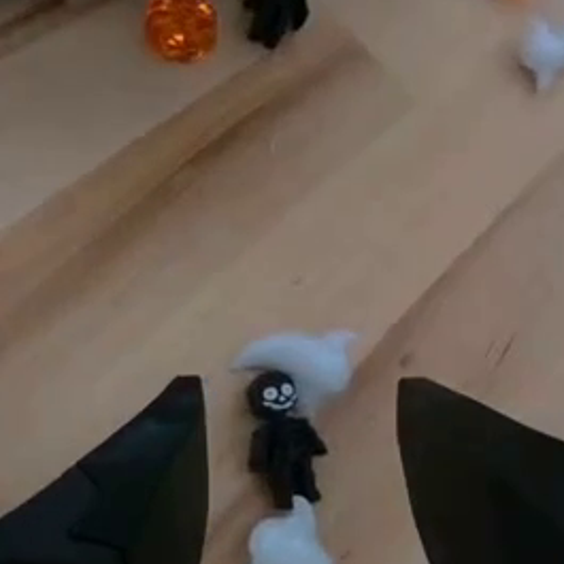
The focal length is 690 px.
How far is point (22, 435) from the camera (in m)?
0.168
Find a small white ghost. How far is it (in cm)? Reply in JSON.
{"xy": [292, 560], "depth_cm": 17.0}
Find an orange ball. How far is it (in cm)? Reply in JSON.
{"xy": [177, 24], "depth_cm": 21.4}
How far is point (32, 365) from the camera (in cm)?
17.5
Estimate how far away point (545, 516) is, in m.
0.063
